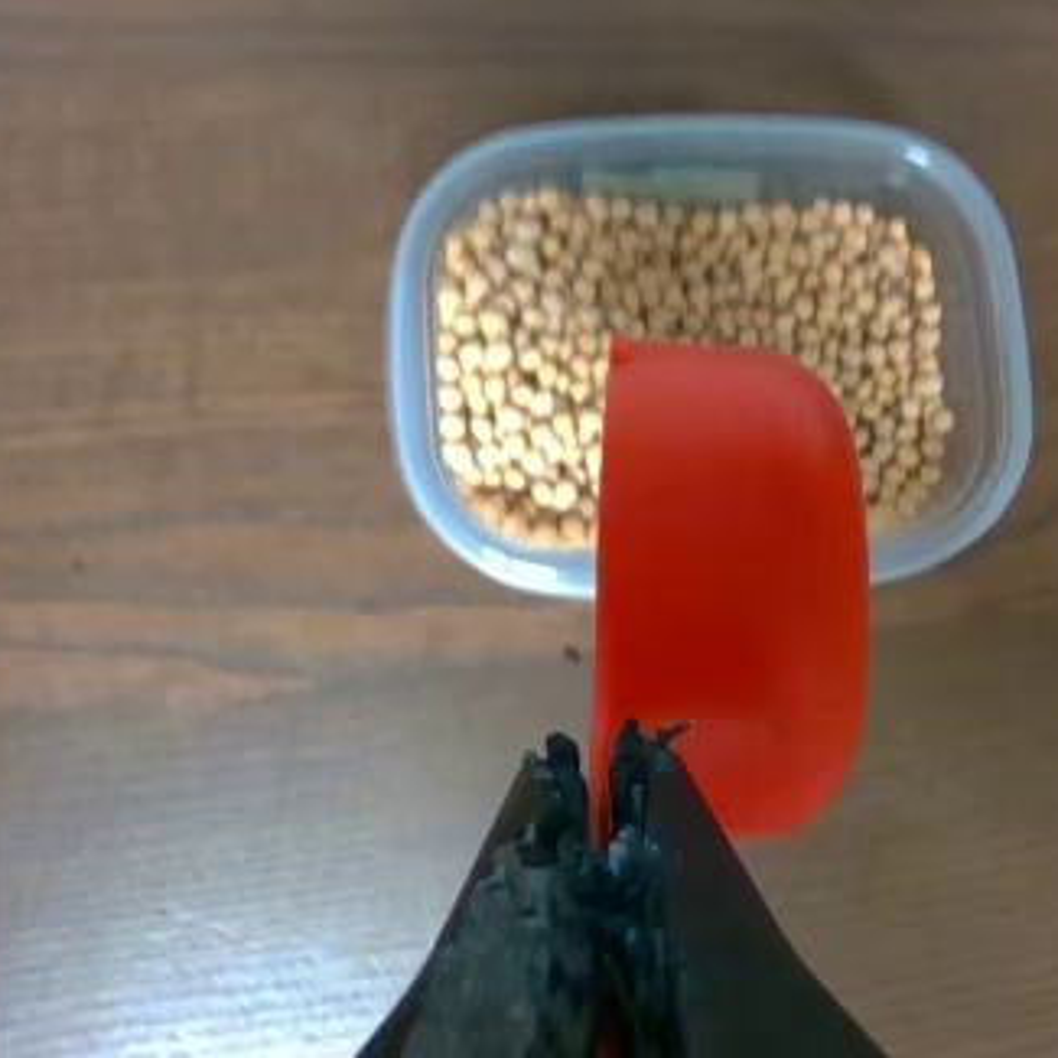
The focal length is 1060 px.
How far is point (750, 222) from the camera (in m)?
0.293
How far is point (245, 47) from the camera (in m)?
0.336
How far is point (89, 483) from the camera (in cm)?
31.3
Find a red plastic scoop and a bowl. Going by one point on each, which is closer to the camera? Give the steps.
Red plastic scoop: at (730, 515), depth: about 11.2 cm
Bowl: at (682, 157), depth: about 27.3 cm
Comparison: 11.2 < 27.3
Answer: red plastic scoop
